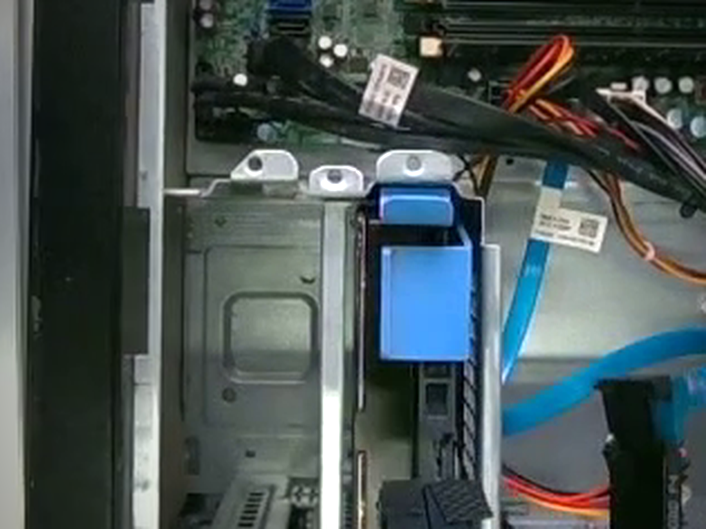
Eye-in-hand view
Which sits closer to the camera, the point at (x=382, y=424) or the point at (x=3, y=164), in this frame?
The point at (x=382, y=424).
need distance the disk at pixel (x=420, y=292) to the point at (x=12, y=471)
24.0 centimeters.
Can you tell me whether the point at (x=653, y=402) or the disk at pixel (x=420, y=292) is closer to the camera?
The point at (x=653, y=402).
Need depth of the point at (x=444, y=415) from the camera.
21.2 centimeters.
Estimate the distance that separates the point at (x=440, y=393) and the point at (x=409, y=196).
4.8 centimeters.
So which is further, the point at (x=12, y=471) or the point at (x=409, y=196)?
The point at (x=12, y=471).
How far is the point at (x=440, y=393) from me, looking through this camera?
21.4 centimeters.
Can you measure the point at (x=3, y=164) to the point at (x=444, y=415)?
23.5 centimeters.
